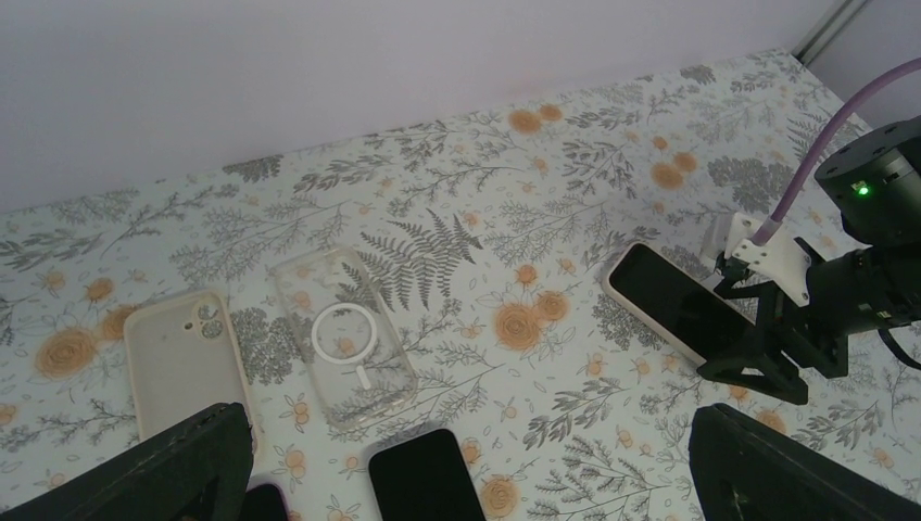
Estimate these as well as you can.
Tell me whether the jaws would still fall short of the phone @ <666, 299> once pushed 500 mm along their axis.
No.
sideways offset the phone @ <666, 299> vs gripper
[millimeters]
Right: 194 mm.
Depth of the frosted beige case @ <180, 339> from the viewer? [millimeters]
379 mm.
State whether the frosted beige case @ <180, 339> appears left or right of the gripper.
Left.
